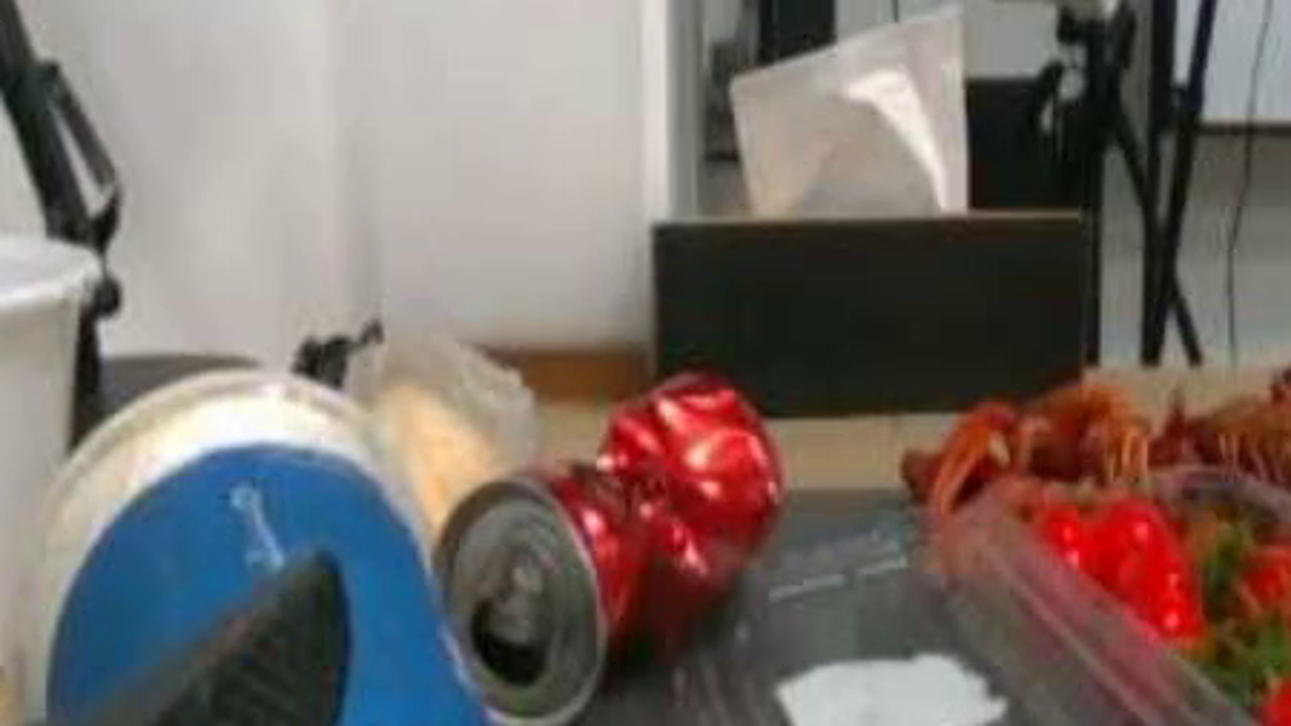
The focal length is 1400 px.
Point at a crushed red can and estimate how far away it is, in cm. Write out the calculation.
Position in the image: (578, 561)
Endpoints: (566, 465), (671, 643)
Apparent size = √((671 − 566)² + (643 − 465)²) = 207 px
Actual size ≈ 5.9 cm
Distance from the camera = focal length × actual size ÷ apparent size = 1400 × 5.9 ÷ 207 = 39.9 cm
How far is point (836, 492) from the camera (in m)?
0.590
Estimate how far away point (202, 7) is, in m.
0.799
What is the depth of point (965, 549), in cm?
45.4
